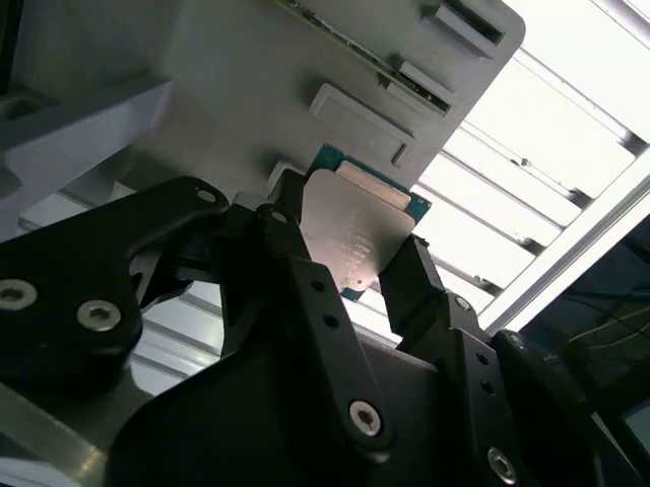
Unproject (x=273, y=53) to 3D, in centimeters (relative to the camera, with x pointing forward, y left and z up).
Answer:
(20.2, 2.5, 9.5)

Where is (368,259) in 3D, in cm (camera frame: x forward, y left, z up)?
(15.0, -1.7, -0.7)

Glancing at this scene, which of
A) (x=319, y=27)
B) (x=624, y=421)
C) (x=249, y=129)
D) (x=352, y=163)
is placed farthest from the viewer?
(x=624, y=421)

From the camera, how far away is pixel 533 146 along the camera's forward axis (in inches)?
9.05

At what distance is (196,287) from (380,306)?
0.433ft

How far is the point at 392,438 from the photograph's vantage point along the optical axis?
60 mm

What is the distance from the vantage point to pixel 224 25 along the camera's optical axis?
7.71 inches

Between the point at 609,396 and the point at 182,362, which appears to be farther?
the point at 609,396

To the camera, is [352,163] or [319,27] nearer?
[352,163]

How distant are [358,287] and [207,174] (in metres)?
0.125

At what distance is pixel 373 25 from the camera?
0.637ft

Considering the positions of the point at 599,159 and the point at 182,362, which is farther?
the point at 182,362

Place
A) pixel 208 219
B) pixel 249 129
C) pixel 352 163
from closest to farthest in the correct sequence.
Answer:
pixel 208 219
pixel 352 163
pixel 249 129

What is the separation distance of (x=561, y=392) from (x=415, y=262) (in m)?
0.057

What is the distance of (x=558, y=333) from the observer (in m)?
1.325

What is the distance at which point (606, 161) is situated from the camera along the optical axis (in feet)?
0.767

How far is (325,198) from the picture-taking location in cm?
13.8

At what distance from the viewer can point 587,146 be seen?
230 millimetres

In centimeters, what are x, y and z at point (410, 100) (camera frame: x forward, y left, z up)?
(19.2, -4.2, 6.7)

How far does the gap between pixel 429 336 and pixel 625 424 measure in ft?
4.570

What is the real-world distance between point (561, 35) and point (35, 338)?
0.247 m

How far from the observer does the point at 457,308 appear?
0.377ft
